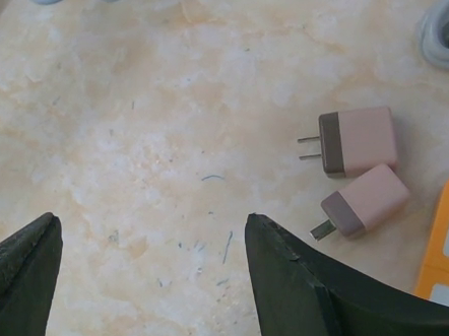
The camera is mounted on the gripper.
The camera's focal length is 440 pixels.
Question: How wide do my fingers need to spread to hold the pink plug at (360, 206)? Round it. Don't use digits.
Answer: One inch

